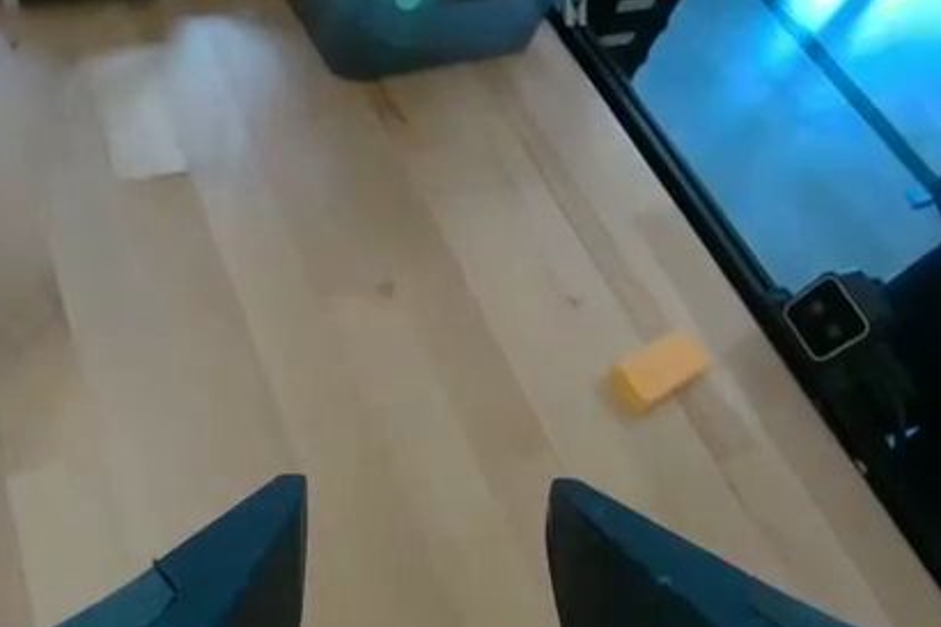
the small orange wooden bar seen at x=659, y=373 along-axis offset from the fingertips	329 millimetres
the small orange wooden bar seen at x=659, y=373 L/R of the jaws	right
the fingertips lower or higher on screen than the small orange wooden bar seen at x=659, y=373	lower
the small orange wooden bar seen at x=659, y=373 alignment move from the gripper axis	169 millimetres to the right, 93 millimetres down
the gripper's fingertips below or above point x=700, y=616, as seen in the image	above
